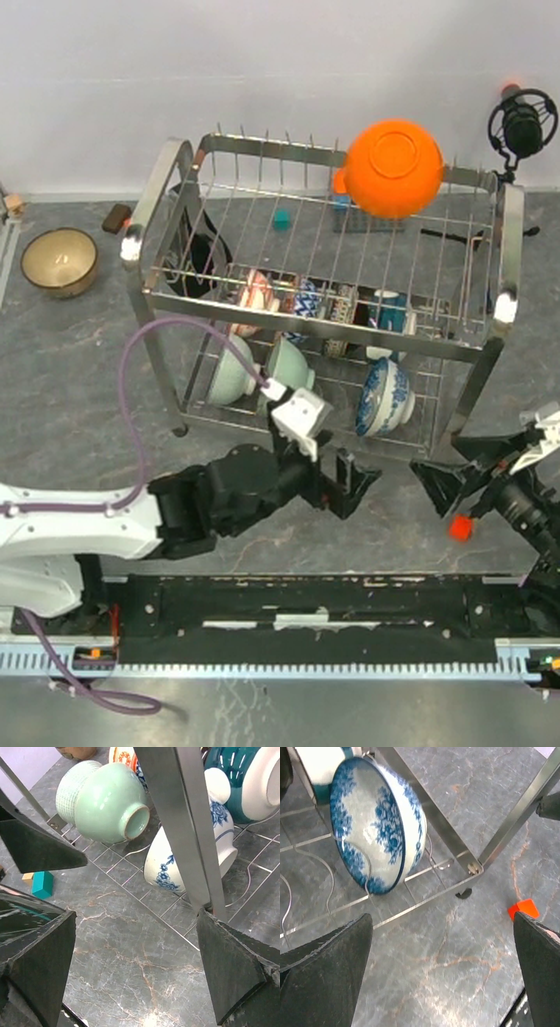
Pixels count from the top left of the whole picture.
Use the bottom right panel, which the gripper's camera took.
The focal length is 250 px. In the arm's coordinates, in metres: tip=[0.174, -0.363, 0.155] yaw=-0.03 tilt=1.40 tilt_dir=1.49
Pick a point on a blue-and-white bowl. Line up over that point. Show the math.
Blue-and-white bowl: at (377, 824)
Going straight down, the gripper lands at: (406, 968)
Offset right in the picture ≈ -0.048 m
Offset up in the picture ≈ 0.118 m
Picture right, in the arm's axes = (cos(yaw), sin(yaw)) = (cos(-0.03), sin(-0.03)) = (1.000, -0.030)
Picture up, in the arm's axes = (-sin(yaw), cos(yaw)) = (0.030, 1.000)
Move = offset right × picture right + offset up × picture up = -0.048 × (1.000, -0.030) + 0.118 × (0.030, 1.000) = (-0.044, 0.119) m
Goal = tip + move = (0.174, -0.363) + (-0.044, 0.119) = (0.130, -0.244) m
Length of the move = √((-0.044)² + 0.119²) = 0.127 m
Lined up before moving (within 0.02 m)? 0.127 ≥ 0.02, so no
